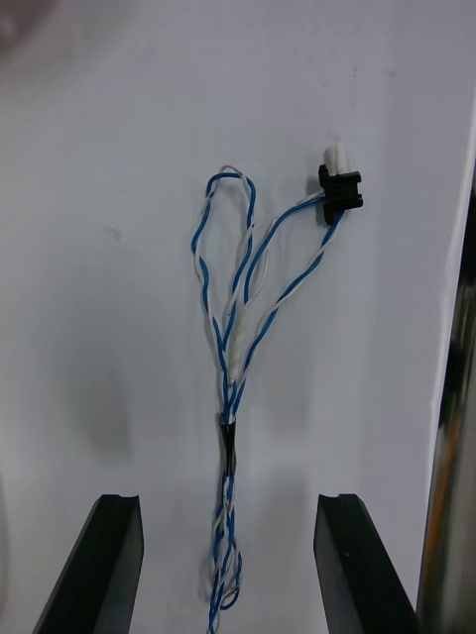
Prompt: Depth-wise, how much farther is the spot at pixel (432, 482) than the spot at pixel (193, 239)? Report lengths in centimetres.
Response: The depth gap between the spot at pixel (193, 239) and the farther spot at pixel (432, 482) is 2.4cm.

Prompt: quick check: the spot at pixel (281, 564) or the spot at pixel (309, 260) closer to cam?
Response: Between the spot at pixel (281, 564) and the spot at pixel (309, 260), the one that comes first in depth is the spot at pixel (309, 260).

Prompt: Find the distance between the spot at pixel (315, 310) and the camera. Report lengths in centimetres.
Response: The distance between the lens and the spot at pixel (315, 310) is 11.4cm.

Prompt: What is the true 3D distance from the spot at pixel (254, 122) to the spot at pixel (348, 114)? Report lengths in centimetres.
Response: The 3D distance between the spot at pixel (254, 122) and the spot at pixel (348, 114) comes to 2.5cm.

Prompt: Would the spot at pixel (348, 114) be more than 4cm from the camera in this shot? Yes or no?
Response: yes

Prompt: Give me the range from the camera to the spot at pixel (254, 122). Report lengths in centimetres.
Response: From the viewpoint of this photo, the spot at pixel (254, 122) is 10.1cm away.

